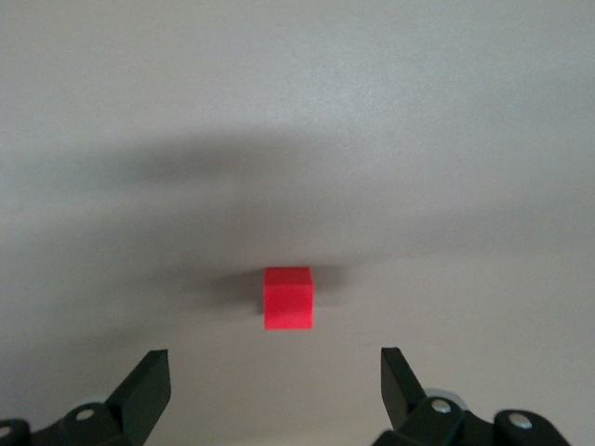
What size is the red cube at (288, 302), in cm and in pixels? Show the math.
Actual size ≈ 4.7 cm
Opposite edges: (288, 267), (288, 330)
Size in pixels = 330 - 267 = 63 px
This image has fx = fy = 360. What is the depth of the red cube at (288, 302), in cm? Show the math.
Depth = focal length * actual size / size in pixels = 360 * 4.7 / 63 = 26.9 cm
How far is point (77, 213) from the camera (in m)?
0.263
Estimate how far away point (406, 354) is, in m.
0.308
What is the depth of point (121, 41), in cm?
23.7
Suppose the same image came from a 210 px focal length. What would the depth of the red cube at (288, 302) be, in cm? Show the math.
Depth = focal length * actual size / size in pixels = 210 * 4.7 / 63 = 15.7 cm
